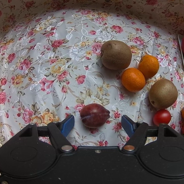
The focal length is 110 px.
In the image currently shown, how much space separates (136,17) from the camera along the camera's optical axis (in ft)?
0.73

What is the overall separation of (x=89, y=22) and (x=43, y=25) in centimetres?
11.0

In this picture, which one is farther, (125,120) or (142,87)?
(142,87)

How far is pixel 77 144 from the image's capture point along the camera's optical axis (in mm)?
153

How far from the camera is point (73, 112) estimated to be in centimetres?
16.2

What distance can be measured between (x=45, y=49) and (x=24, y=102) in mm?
108

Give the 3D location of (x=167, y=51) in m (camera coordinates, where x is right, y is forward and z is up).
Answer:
(0.192, 0.205, 0.105)

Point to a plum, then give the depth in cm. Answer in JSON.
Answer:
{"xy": [94, 115], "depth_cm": 13.7}

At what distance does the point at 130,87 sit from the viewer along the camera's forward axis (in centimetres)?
15.3

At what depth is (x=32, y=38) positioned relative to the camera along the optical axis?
18.7cm

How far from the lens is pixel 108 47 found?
0.14 metres

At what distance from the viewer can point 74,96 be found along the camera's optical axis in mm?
168

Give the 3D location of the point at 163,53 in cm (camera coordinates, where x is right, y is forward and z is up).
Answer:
(17.2, 20.1, 9.3)

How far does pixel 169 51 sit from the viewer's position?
206 mm

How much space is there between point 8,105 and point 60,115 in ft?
0.36

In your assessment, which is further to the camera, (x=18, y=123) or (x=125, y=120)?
(x=18, y=123)

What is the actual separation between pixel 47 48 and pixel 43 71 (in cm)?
5.0

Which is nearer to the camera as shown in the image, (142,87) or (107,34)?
(142,87)
